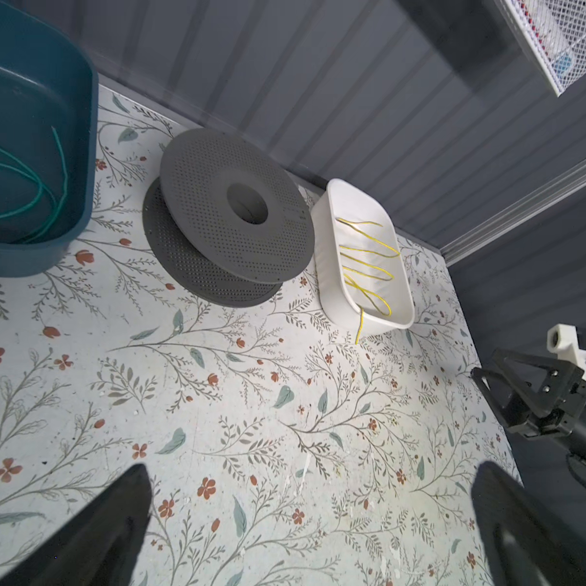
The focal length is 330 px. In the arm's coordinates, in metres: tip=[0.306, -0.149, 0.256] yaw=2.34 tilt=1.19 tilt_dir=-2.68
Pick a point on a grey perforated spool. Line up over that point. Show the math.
Grey perforated spool: at (199, 275)
Spot straight below the gripper: (117, 524)
Error right in the picture: about 0.017 m
Error up in the picture: about 0.229 m
Picture right, in the arm's axes = (cos(yaw), sin(yaw)) = (cos(2.34), sin(2.34)) = (-0.696, 0.718)
Picture up, in the arm's axes = (-sin(yaw), cos(yaw)) = (-0.718, -0.696)
Move = error right * picture right + error up * picture up = 0.017 * (-0.696, 0.718) + 0.229 * (-0.718, -0.696) = (-0.176, -0.147) m
Goal = tip + move = (0.306, -0.149) + (-0.176, -0.147) = (0.130, -0.296) m
Distance to move = sqrt((-0.176)^2 + (-0.147)^2) = 0.229 m
Lined up before moving (within 0.02 m)? 0.229 >= 0.02, so no
